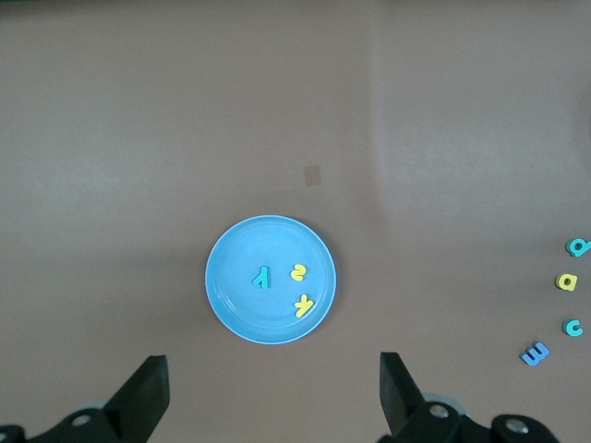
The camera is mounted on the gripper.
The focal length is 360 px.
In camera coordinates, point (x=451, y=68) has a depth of 53 centimeters.
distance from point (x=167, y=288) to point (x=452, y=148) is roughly 49 centimeters
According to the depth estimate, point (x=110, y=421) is 11 centimeters from the camera.
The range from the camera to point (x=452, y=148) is 54 centimeters.
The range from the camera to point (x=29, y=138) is 57 centimeters.
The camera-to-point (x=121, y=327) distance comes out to 58 centimeters.
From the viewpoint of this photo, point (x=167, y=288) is 57 centimeters away.
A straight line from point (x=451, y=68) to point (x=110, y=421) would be 58 centimeters long.
